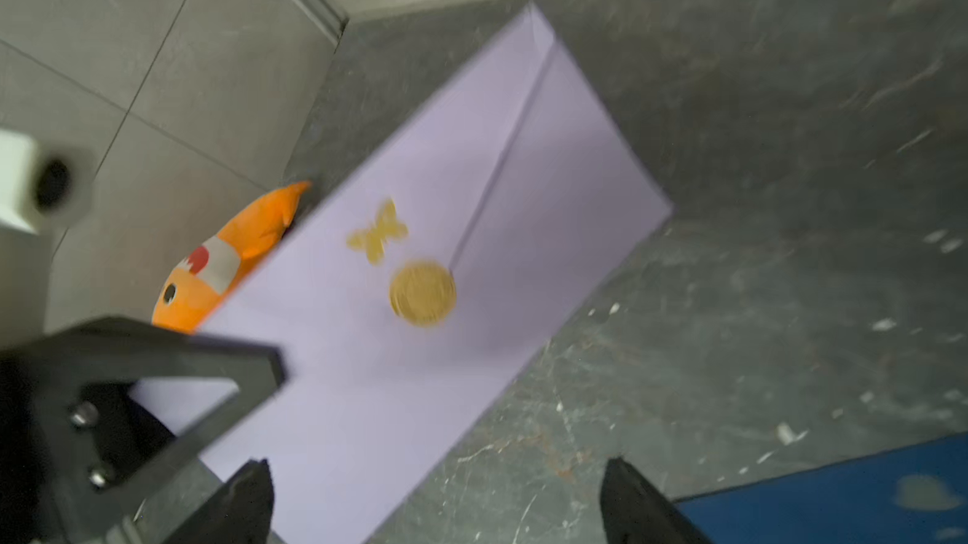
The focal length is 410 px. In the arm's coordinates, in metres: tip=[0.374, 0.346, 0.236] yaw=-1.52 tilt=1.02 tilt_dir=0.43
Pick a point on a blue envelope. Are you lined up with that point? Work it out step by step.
Blue envelope: at (832, 538)
Where the gripper would land if lowered vertically: (623, 468)
Error right in the picture ≈ 0.096 m
Error up in the picture ≈ -0.028 m
Picture right, in the arm's axes = (cos(yaw), sin(yaw)) = (cos(-1.52), sin(-1.52)) = (0.051, -0.999)
Picture up, in the arm's axes = (-sin(yaw), cos(yaw)) = (0.999, 0.051)
Move = error right × picture right + error up × picture up = 0.096 × (0.051, -0.999) + (-0.028) × (0.999, 0.051) = (-0.023, -0.097) m
Target = tip + move = (0.374, 0.346) + (-0.023, -0.097) = (0.351, 0.249) m
Distance to move = √((-0.023)² + (-0.097)²) = 0.100 m
Lined up (within 0.02 m)? 0.100 ≥ 0.02, so no
